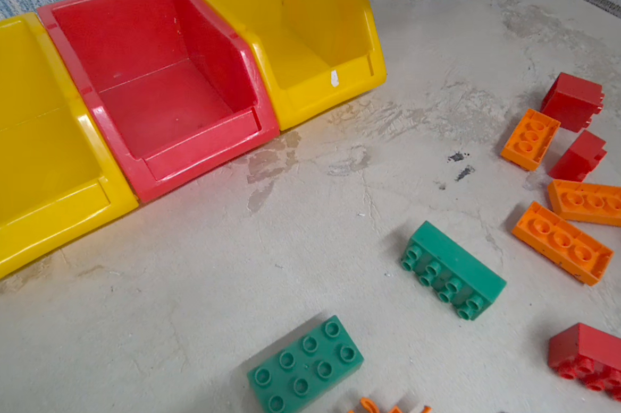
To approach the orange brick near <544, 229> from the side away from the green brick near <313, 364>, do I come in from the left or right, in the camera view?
right
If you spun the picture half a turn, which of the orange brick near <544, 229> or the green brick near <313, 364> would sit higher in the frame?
the green brick
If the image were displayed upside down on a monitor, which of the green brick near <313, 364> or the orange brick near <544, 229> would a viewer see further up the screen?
the green brick
